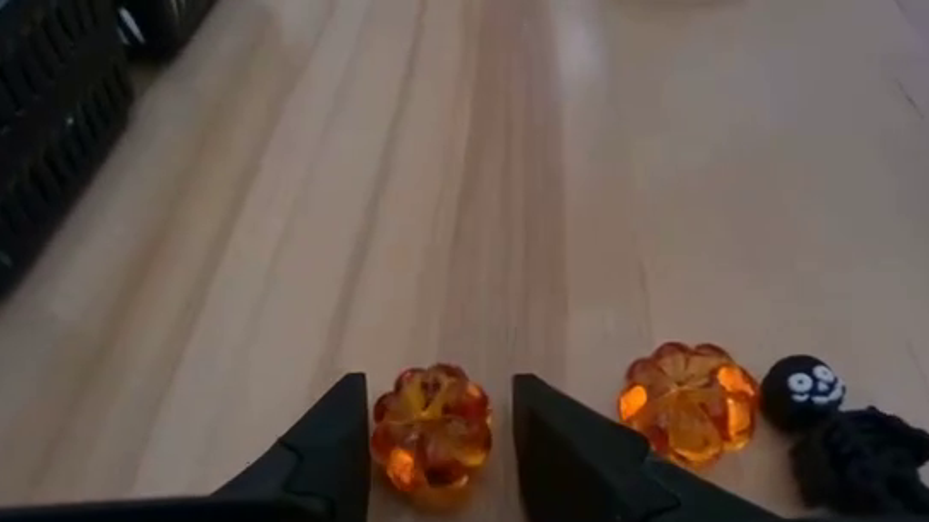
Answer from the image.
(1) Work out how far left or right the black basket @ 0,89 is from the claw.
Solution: left by 4.1in
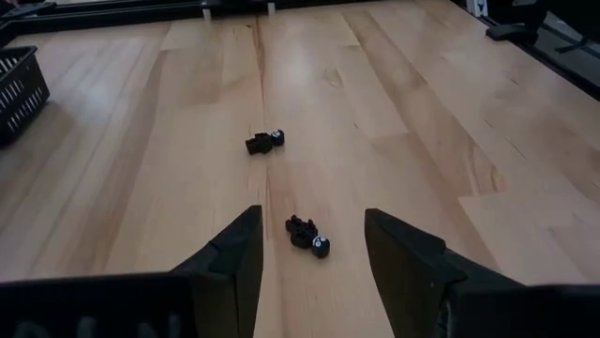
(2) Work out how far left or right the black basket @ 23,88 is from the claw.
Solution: left by 11.7in
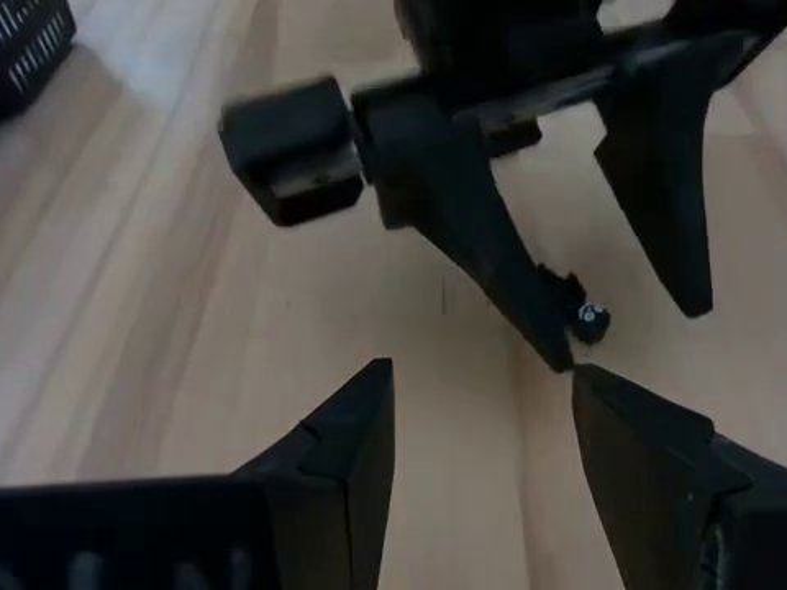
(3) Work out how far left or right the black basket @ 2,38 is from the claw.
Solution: left by 9.7in
